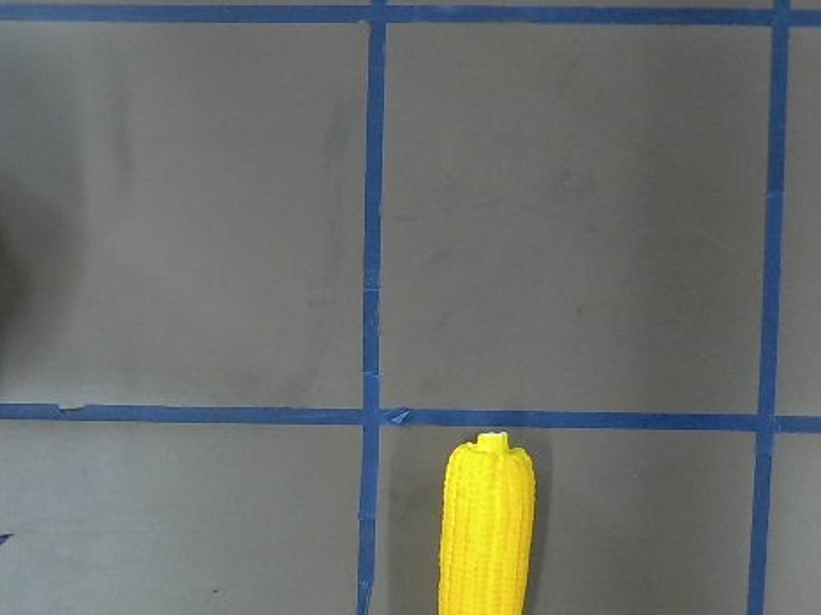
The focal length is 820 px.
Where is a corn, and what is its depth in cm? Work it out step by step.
Position in the image: (488, 476)
Edge pixels: (439, 590), (523, 595)
Size in the image = sqrt((523 - 439)**2 + (595 - 590)**2) = 84 px
Real size ~ 4.7 cm
Distance from the camera = focal length * real size / size in the image = 820 * 4.7 / 84 = 45.9 cm
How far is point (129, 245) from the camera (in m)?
0.491
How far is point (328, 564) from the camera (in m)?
0.501
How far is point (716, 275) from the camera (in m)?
0.485
